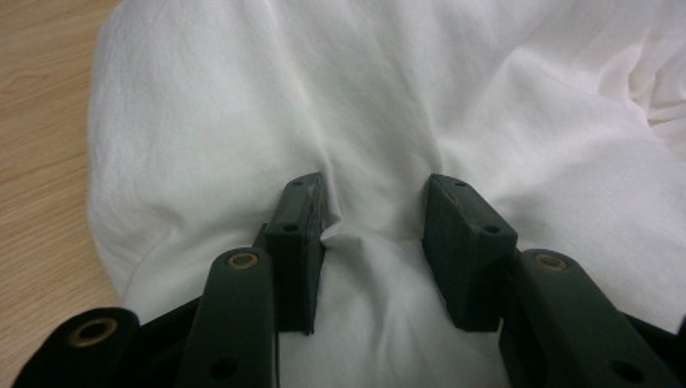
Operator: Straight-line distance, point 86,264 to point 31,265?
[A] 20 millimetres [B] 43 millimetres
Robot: [A] 20 millimetres
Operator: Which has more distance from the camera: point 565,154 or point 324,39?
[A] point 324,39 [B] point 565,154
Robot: [B] point 565,154
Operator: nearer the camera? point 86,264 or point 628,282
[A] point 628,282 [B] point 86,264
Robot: [A] point 628,282
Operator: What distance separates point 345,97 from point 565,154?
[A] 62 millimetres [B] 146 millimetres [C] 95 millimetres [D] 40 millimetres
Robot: [C] 95 millimetres
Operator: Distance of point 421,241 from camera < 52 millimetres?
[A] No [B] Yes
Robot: [A] No
